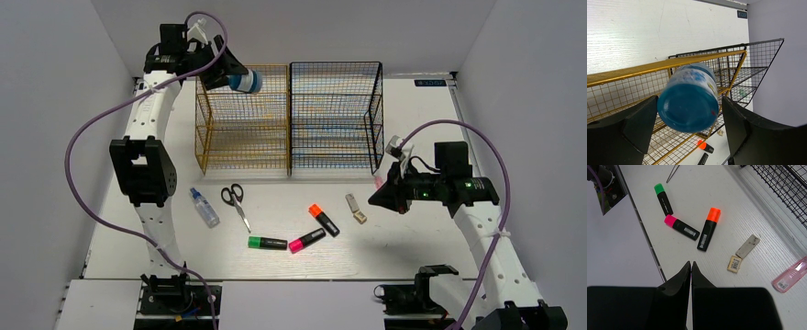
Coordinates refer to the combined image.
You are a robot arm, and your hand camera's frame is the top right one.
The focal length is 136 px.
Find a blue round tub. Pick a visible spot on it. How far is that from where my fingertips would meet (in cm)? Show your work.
Where the fingertips would meet: pixel (689, 99), depth: about 14.9 cm
Blue round tub: pixel (689, 103), depth: about 12.6 cm
Forward = object depth - fingertip depth = 12.6 - 14.9 = -2.3 cm
Right of the fingertips: about 0.0 cm
Down from the fingertips: about 0.1 cm
Total distance = sqrt(forward^2 + right^2 + down^2) = sqrt((-2.3)^2 + 0.0^2 + 0.1^2) = 2.3 cm
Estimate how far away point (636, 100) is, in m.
0.34
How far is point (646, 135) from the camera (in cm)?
11.5
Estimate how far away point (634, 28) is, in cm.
31.8
